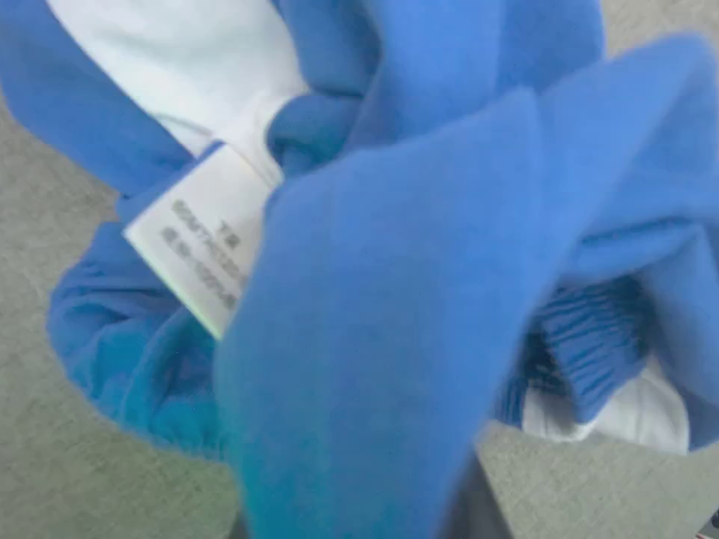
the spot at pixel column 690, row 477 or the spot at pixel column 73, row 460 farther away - The spot at pixel column 690, row 477.
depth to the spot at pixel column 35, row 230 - 3.9 inches.
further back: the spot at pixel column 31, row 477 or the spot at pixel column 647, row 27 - The spot at pixel column 647, row 27.
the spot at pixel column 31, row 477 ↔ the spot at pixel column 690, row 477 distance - 9.2 inches.
